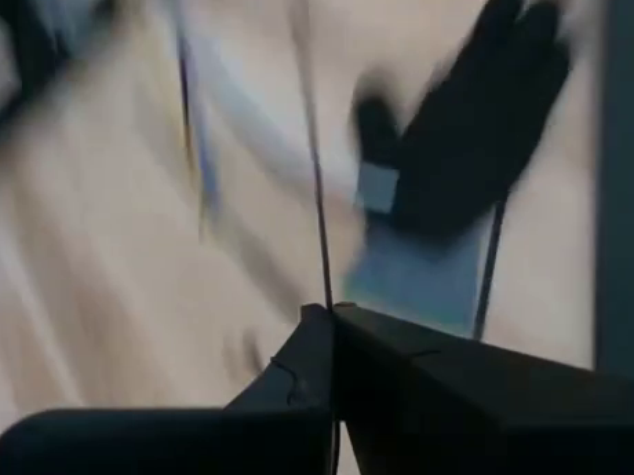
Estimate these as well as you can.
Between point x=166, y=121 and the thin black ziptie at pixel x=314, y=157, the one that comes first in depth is the thin black ziptie at pixel x=314, y=157.
